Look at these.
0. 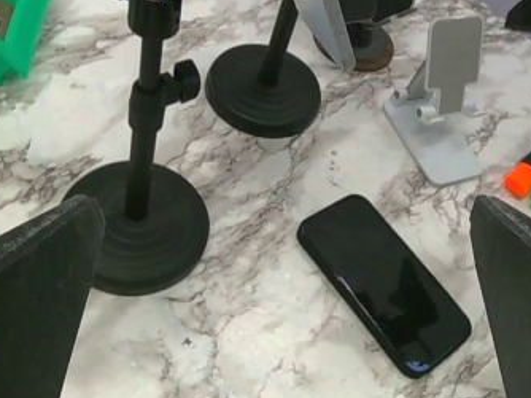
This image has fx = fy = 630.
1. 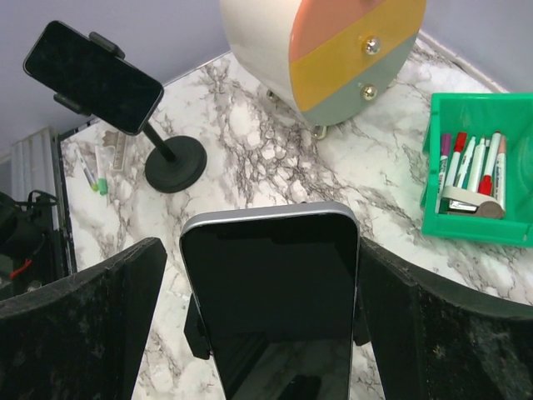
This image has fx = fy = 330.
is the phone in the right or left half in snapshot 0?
right
